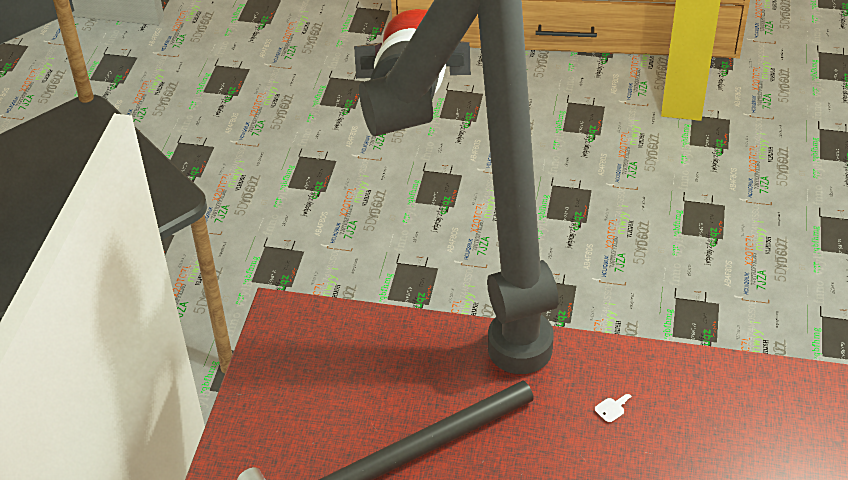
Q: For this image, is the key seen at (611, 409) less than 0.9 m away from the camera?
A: no
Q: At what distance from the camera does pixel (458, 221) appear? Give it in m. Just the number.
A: 2.97
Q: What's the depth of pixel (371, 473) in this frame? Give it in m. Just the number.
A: 1.38
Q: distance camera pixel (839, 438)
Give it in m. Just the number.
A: 1.42
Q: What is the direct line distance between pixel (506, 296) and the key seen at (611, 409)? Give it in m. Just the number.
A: 0.17
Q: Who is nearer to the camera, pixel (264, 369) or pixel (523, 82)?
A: pixel (523, 82)
